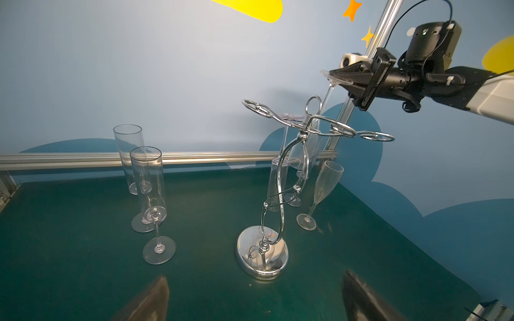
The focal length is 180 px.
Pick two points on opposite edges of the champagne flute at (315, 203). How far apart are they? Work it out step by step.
Physical size ≈ 21.8 cm
Edge pixels: (303, 228), (336, 162)
Size in the image = √((336 − 303)² + (228 − 162)²) = 74 px
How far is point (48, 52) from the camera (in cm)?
39.6
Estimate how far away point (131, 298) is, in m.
0.336
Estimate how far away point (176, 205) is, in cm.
53.2
